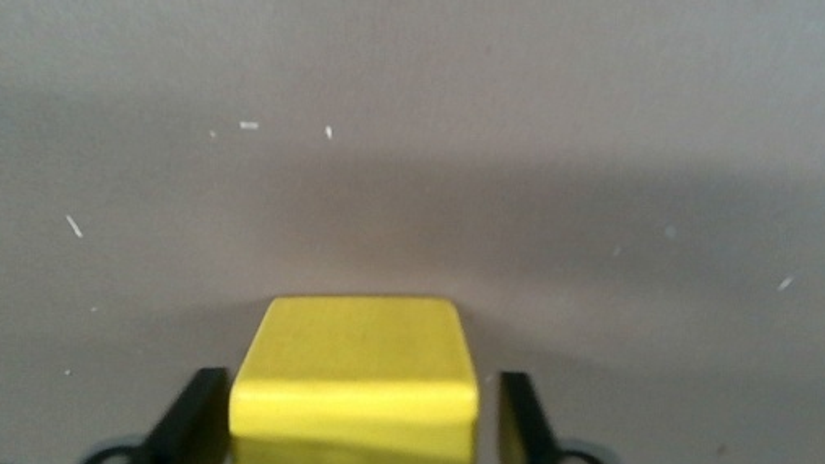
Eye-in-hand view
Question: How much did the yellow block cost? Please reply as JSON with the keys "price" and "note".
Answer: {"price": null, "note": "The photo can't show what the block cost."}

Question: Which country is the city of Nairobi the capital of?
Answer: Kenya

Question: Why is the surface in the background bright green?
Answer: The surface isn't green; it's a dull grey with a few pale specks on it.

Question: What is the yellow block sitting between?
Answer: Two dark gripper fingers

